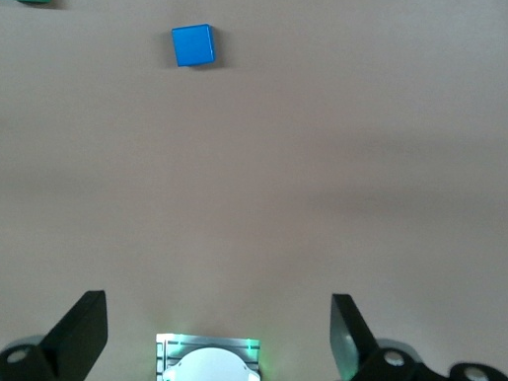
1. The blue cube — how wide is it in reality in cm?
5.5 centimeters
